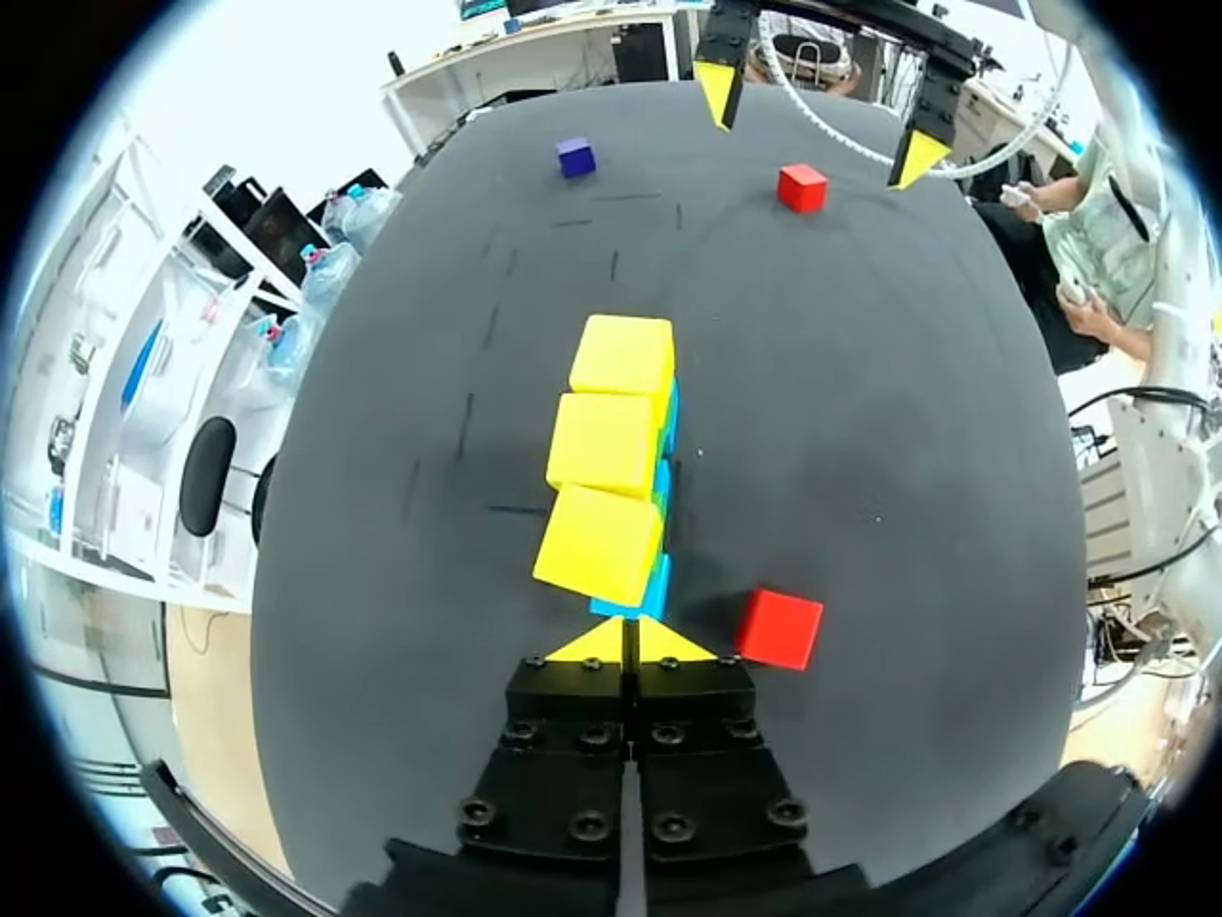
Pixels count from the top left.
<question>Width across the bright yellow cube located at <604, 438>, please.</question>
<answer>Close to 0.033 m.</answer>
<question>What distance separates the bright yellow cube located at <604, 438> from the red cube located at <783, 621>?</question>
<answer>They're about 0.109 m apart.</answer>
